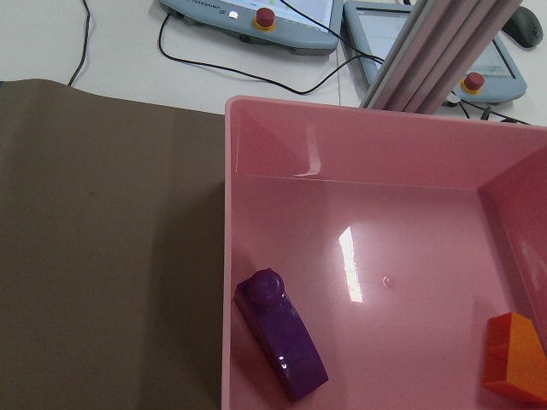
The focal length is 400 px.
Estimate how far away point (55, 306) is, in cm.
31.1
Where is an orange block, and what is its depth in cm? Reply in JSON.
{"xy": [515, 369], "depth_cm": 32.4}
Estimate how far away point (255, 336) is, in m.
0.314
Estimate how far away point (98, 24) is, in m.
0.615
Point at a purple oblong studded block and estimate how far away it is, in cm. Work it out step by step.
Location: (276, 325)
Opposite edges: (251, 278), (313, 389)
Apparent span = sqrt((313 - 251)**2 + (389 - 278)**2) = 127 px
Physical span ~ 9.5 cm
Distance = focal length * physical span / apparent span = 400 * 9.5 / 127 = 29.9 cm
